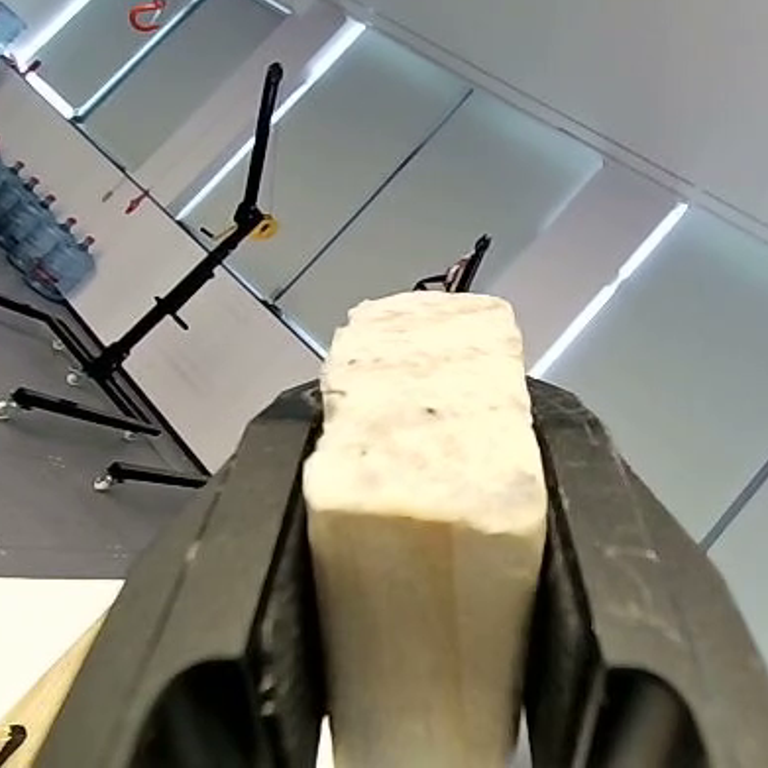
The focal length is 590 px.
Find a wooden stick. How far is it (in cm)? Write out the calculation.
Position in the image: (423, 482)
Edge pixels: (309, 530), (545, 530)
Span in the image = 545 - 309 = 236 px
Actual span: about 2.4 cm
Distance from the camera = focal length * actual span / span in the image = 590 * 2.4 / 236 = 6.0 cm
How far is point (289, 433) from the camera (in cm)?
7.2
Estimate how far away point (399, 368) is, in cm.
7.9
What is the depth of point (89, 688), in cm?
5.1
